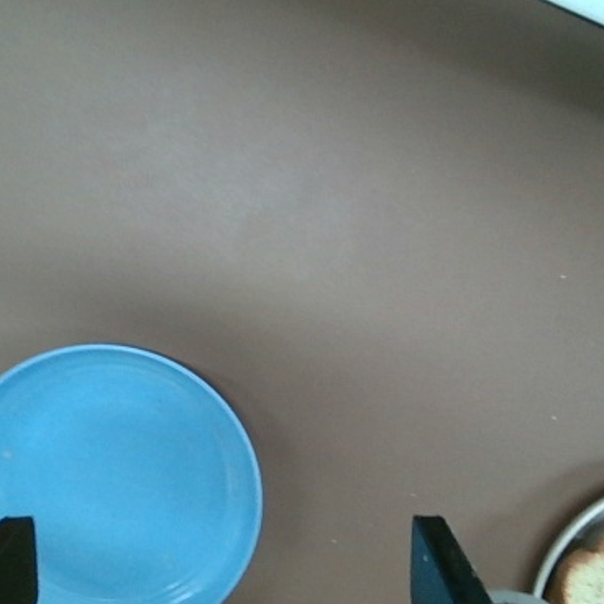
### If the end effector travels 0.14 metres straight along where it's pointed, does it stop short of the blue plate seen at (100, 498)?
yes

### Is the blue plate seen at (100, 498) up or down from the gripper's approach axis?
down

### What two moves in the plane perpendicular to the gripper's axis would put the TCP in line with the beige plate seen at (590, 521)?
0.23 metres right; 0.12 metres down

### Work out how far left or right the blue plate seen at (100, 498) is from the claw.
0.10 metres left

